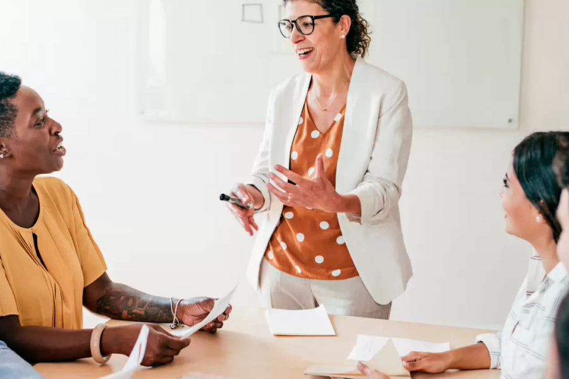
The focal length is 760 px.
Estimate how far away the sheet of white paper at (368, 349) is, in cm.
188.7
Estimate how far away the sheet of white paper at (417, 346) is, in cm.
188.9
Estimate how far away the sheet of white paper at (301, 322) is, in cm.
204.9
